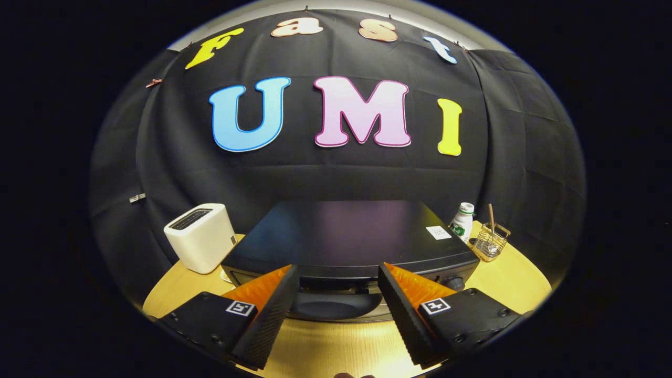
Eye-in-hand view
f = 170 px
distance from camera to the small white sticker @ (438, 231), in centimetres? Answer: 22.8 centimetres
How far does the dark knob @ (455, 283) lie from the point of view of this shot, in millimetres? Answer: 152 millimetres
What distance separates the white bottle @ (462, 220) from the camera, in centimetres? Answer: 32.8 centimetres
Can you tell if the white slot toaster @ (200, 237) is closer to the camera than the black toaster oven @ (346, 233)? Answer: no
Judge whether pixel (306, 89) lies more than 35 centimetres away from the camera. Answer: yes
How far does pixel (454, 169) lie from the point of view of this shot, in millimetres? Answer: 685 millimetres
